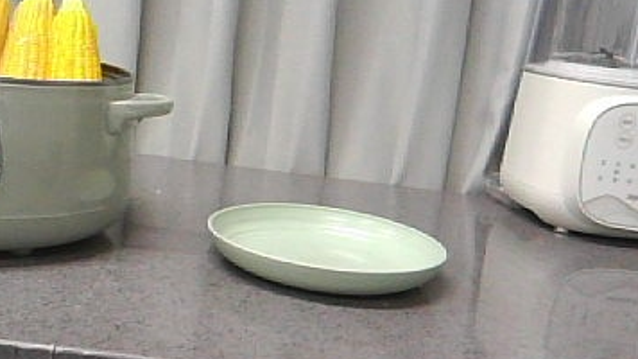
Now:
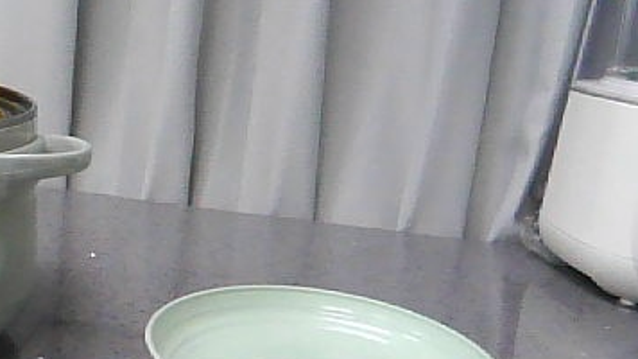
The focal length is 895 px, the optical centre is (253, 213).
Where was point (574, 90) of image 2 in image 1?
[525, 71]
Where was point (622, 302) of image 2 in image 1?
[557, 230]
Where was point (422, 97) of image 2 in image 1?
[409, 78]
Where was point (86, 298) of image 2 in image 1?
[159, 215]
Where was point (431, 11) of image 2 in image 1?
[415, 10]
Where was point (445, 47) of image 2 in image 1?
[427, 38]
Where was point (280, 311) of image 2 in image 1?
[297, 220]
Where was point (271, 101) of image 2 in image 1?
[290, 81]
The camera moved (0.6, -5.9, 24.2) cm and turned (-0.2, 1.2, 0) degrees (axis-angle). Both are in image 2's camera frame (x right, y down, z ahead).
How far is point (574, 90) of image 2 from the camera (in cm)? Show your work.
Same point in image 1: (525, 71)
Lens distortion: small
With the camera's turn undone = (525, 71) rotated by (0.2, -1.2, 0) degrees = (505, 69)
Parallax in x = 505 - 574 = -69 px
Pixels from centre = 505 - 253 = 252 px
Depth = (focal length × move right - pixels from centre × move ahead) / parallax = (895 × 0.6 - 252 × 24.2) / (-69) = (537 - 6098.4) / (-69) = -5561.4 / (-69) = 80.6 cm
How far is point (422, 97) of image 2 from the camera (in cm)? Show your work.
Same point in image 1: (409, 78)
Lens distortion: small
With the camera's turn undone = (409, 78) rotated by (0.2, -1.2, 0) degrees = (390, 75)
Parallax in x = 390 - 422 = -32 px
Pixels from centre = 390 - 253 = 137 px
Depth = (focal length × move right - pixels from centre × move ahead) / parallax = (895 × 0.6 - 137 × 24.2) / (-32) = (537 - 3315.4) / (-32) = -2778.4 / (-32) = 86.8 cm
